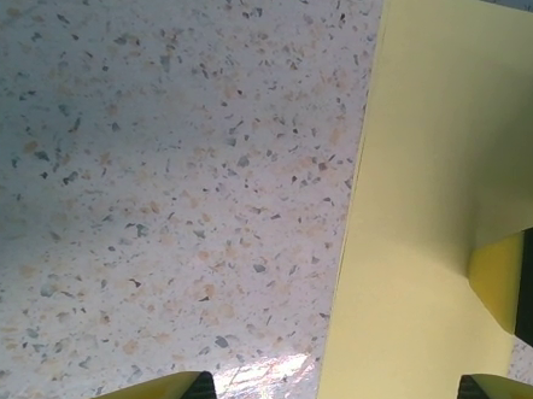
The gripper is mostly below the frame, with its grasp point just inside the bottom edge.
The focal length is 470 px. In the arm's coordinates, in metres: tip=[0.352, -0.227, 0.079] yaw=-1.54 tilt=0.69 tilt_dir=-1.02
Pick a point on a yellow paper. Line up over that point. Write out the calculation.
Yellow paper: pixel (467, 88)
Spot straight below the gripper: (213, 305)
Error right in the image ≈ 0.111 m
Error up in the image ≈ 0.074 m
Image right, in the arm's axes = (cos(yaw), sin(yaw)) = (cos(-1.54), sin(-1.54)) = (0.031, -1.000)
Image up, in the arm's axes = (-sin(yaw), cos(yaw)) = (1.000, 0.031)
Move = error right × image right + error up × image up = 0.111 × (0.031, -1.000) + 0.074 × (1.000, 0.031) = (0.077, -0.109) m
Goal = tip + move = (0.352, -0.227) + (0.077, -0.109) = (0.429, -0.336) m
Distance to move = √(0.077² + (-0.109)²) = 0.133 m
Lined up already (within 0.02 m)? 0.133 ≥ 0.02, so no
